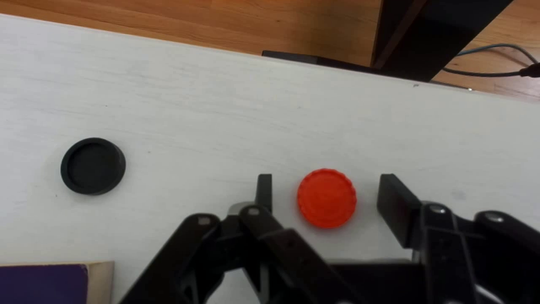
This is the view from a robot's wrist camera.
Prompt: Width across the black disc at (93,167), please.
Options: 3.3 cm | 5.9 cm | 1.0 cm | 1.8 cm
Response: 3.3 cm

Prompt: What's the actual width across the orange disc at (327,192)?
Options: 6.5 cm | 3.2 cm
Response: 3.2 cm

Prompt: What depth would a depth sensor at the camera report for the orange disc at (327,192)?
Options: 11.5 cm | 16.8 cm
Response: 16.8 cm

